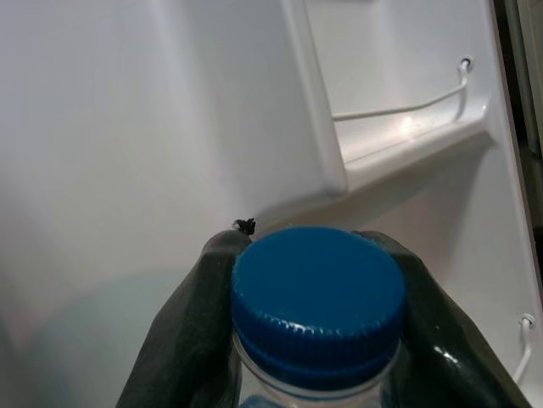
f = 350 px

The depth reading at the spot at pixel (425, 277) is 70 mm.
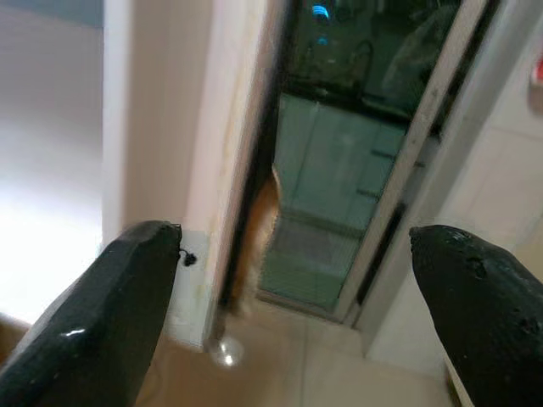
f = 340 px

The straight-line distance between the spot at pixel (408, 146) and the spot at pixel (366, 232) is 300 mm.
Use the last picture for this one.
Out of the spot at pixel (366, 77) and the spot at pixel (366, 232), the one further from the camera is the spot at pixel (366, 232).
